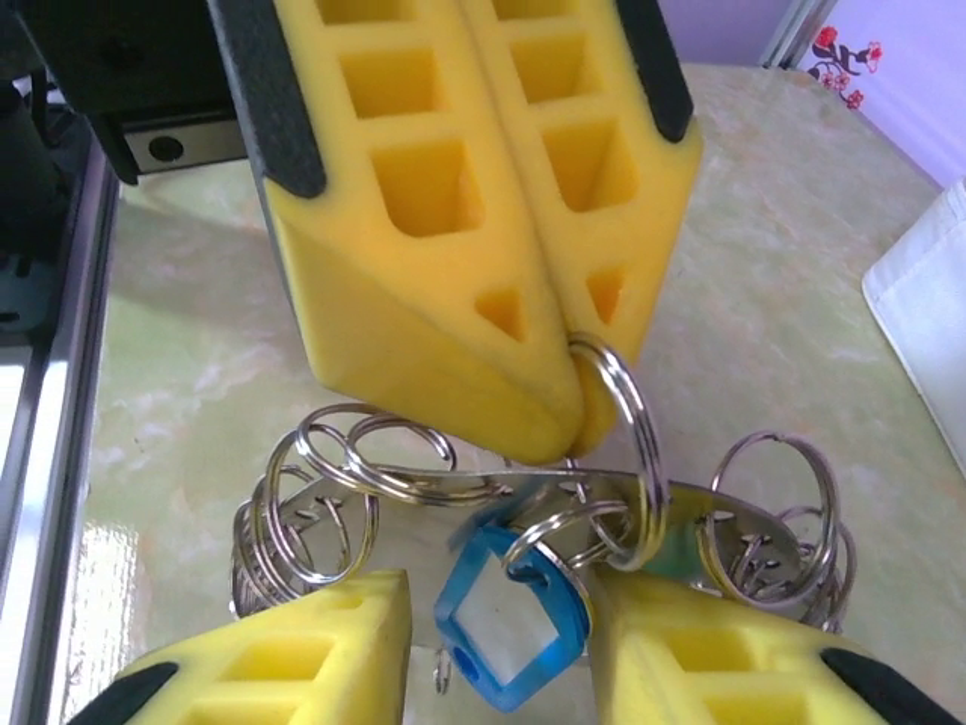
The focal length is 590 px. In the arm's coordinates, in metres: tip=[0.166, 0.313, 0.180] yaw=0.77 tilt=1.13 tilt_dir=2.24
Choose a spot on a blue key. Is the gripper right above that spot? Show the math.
Blue key: at (510, 635)
Going straight down, the gripper lands at: (498, 594)
Error right in the image ≈ 0.002 m
Error up in the image ≈ -0.007 m
Image right, in the arm's axes = (cos(yaw), sin(yaw)) = (cos(0.77), sin(0.77)) = (0.718, 0.696)
Image up, in the arm's axes = (-sin(yaw), cos(yaw)) = (-0.696, 0.718)
Move = error right · image right + error up · image up = 0.002 · (0.718, 0.696) + (-0.007) · (-0.696, 0.718) = (0.006, -0.004) m
Target = tip + move = (0.166, 0.313) + (0.006, -0.004) = (0.172, 0.309) m
Distance to move = √(0.006² + (-0.004)²) = 0.007 m
Lined up (within 0.02 m)? 0.007 < 0.02, so yes
